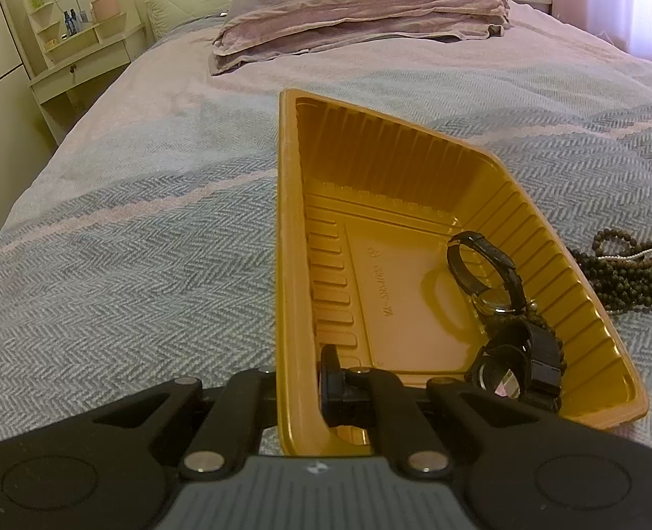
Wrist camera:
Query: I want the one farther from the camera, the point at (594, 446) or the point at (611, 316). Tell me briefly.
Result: the point at (611, 316)
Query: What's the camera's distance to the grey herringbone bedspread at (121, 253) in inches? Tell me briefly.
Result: 14.5 inches.
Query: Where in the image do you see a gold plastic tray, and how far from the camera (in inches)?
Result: (290, 221), 6.6 inches
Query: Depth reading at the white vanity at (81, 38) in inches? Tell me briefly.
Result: Around 54.3 inches.
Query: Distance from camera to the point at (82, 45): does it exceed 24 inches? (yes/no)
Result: Yes
